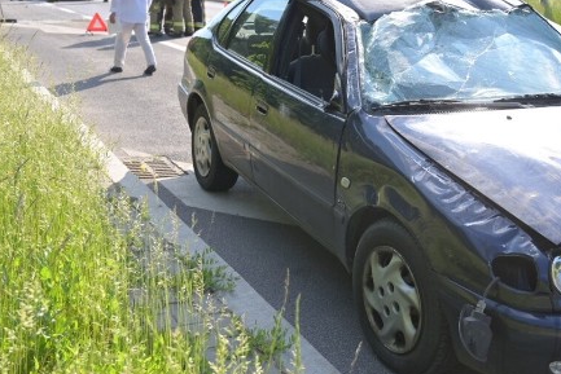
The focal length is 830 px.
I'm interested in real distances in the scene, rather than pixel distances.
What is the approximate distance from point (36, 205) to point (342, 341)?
155cm

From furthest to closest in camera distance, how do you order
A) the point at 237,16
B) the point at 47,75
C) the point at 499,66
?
the point at 47,75 > the point at 237,16 > the point at 499,66

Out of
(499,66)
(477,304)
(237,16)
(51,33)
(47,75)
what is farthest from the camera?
(51,33)

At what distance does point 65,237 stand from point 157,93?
7.64 metres

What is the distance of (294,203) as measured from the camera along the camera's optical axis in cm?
442

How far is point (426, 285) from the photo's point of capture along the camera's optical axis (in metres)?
3.11

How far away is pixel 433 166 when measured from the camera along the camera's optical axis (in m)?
3.23

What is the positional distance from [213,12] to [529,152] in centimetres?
2622

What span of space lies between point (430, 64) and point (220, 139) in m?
1.99

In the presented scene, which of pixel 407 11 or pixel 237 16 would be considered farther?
pixel 237 16

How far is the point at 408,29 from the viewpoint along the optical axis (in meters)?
4.30

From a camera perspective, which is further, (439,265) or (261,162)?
(261,162)

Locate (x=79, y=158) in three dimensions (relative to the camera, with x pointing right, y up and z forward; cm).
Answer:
(-118, 17, 507)

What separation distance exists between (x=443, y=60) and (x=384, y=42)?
1.04 ft

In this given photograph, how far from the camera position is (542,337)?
270 cm

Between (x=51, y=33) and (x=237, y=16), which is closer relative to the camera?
(x=237, y=16)

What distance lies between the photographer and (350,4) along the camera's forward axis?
4.45m

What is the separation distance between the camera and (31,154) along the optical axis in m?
4.62

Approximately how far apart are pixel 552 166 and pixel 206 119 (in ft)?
11.0

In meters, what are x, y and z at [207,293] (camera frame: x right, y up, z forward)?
(-0.35, -0.52, 4.16)

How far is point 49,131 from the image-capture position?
549 cm

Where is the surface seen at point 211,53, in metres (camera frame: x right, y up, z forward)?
(-0.48, 0.94, 5.91)

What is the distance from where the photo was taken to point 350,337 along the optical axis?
3872 millimetres
